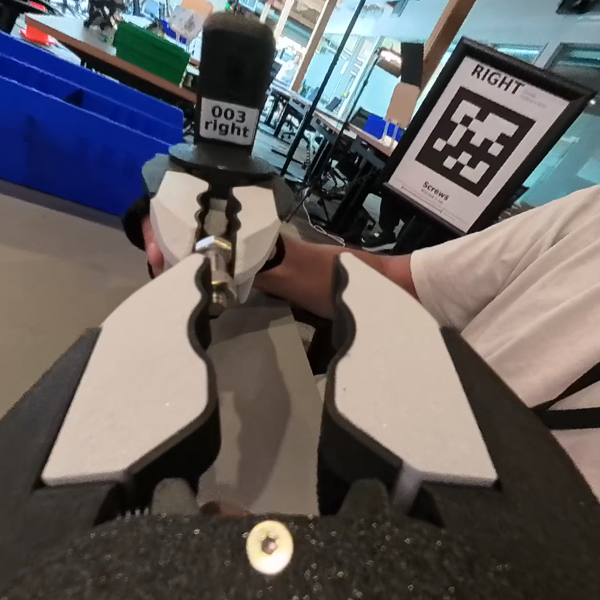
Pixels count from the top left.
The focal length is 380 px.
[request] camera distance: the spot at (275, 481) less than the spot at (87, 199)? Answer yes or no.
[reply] yes
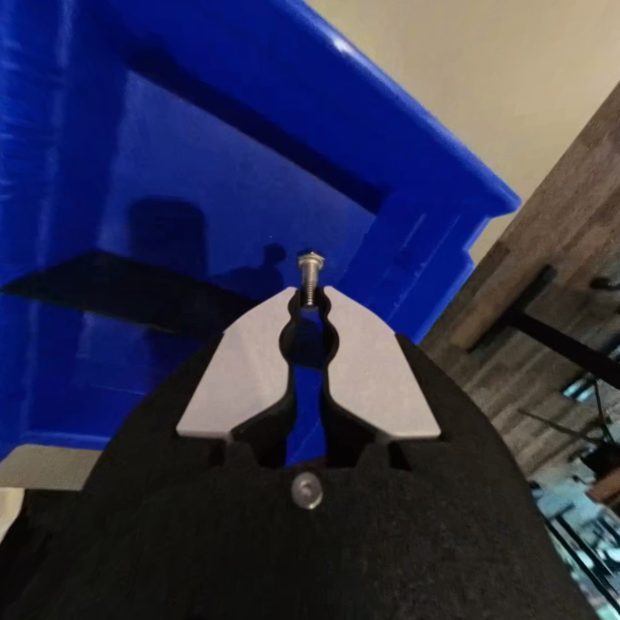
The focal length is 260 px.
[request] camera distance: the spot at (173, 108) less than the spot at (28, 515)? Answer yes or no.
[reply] yes
